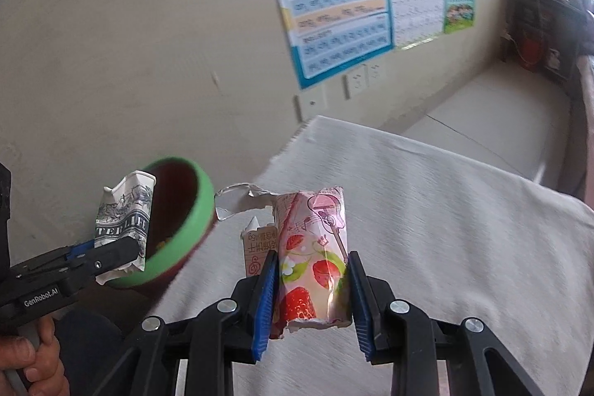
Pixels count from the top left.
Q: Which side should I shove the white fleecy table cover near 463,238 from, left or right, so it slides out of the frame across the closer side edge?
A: left
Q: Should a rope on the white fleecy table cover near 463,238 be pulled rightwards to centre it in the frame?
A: no
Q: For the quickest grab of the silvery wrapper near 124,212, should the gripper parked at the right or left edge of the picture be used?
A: left
